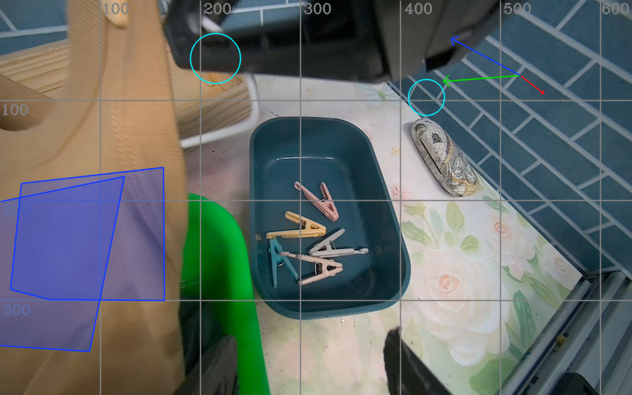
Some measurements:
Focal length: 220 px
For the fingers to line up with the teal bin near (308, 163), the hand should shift 1 millimeter to the left.
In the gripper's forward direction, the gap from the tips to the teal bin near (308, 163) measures 281 millimeters.
